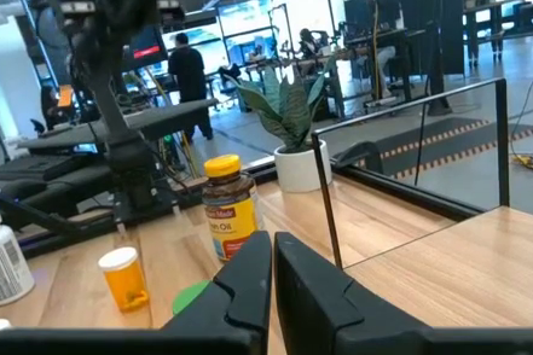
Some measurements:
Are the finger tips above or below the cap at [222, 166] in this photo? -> below
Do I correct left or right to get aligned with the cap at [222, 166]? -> left
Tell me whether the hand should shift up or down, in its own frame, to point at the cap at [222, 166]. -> down
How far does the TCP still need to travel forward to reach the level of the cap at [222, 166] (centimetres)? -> 36.4 centimetres
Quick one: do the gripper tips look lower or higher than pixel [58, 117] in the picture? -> lower
